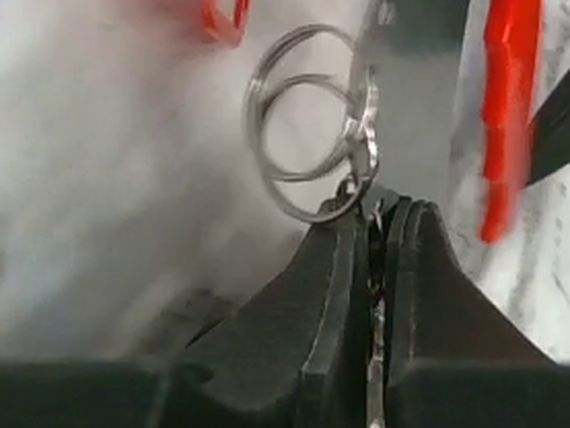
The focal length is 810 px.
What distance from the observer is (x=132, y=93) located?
0.496 feet

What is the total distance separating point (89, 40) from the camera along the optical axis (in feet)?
0.47

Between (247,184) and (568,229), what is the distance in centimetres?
21.5

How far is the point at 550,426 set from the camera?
3.2 centimetres

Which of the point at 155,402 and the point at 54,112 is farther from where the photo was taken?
the point at 54,112

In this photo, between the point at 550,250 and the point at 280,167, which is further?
the point at 550,250

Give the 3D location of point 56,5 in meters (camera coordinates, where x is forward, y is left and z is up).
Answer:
(0.138, 0.037, 0.035)

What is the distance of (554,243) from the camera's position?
33.0 cm

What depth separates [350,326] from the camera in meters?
0.10

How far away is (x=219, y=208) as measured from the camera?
0.17 metres

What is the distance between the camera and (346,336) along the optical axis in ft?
0.30

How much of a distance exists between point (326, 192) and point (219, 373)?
0.12 m

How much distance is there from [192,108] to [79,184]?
30 mm

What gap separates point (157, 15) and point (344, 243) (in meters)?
0.06

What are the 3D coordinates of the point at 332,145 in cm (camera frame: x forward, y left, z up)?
(20.0, -1.2, 1.7)

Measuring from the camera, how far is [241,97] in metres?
0.17

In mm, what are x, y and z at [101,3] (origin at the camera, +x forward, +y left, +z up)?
(145, 32, 37)

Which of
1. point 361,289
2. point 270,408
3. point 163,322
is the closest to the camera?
point 270,408

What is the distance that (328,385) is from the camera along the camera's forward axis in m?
0.07

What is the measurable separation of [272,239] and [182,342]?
0.03m

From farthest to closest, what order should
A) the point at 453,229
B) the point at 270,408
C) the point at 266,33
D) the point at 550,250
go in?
the point at 550,250 → the point at 453,229 → the point at 266,33 → the point at 270,408

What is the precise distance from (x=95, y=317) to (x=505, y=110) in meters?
0.10

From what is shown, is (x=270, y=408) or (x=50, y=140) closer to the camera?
(x=270, y=408)
